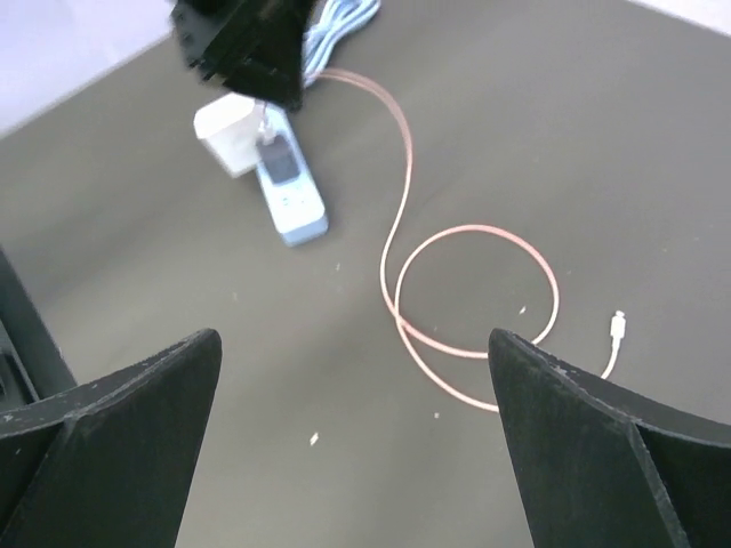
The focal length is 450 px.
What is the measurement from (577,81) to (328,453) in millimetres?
437

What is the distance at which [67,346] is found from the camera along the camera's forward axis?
1.265 ft

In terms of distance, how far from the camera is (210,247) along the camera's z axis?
417 millimetres

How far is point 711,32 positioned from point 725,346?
0.364 metres

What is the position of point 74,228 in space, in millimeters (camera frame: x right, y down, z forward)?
(-295, -50, 450)

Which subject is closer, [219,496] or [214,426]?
[219,496]

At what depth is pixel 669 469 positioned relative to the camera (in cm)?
6.3

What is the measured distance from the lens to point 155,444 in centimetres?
10.1

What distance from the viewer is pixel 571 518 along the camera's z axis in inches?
3.62

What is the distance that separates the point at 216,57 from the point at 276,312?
200 millimetres

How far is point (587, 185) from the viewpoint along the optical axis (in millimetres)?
399

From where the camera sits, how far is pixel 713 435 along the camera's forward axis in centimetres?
6.7

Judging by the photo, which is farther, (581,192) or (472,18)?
(472,18)

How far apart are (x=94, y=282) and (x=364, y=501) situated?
31.4 cm

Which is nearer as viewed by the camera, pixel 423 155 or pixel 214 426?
pixel 214 426

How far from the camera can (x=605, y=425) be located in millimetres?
79

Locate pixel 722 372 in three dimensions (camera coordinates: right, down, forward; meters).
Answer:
(0.251, 0.067, 0.310)
